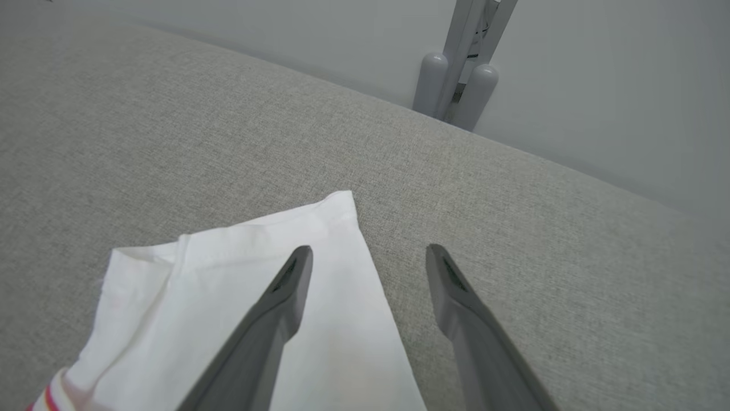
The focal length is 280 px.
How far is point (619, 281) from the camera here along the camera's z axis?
13.7 cm

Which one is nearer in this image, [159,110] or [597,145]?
[159,110]

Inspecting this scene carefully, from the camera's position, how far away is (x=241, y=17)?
1.584ft

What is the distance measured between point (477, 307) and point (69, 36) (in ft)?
1.20

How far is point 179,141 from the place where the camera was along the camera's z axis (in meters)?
0.17

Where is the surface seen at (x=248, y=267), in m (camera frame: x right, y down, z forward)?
(-0.054, 0.018, 0.130)

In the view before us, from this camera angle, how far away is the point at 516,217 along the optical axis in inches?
5.91

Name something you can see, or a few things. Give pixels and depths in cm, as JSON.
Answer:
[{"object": "grey stand", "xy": [457, 86], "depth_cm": 41.5}]

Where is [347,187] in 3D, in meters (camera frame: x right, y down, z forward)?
(-0.009, -0.022, 0.152)

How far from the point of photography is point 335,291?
0.13 meters

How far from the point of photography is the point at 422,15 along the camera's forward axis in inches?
14.24

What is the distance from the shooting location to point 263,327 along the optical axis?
7.0 cm

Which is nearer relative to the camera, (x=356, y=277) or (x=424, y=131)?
(x=356, y=277)

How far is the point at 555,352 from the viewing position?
0.12 metres

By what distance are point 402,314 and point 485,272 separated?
0.05m

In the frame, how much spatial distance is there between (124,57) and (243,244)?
0.20 meters

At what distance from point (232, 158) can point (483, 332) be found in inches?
6.05

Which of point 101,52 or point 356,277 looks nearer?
point 356,277
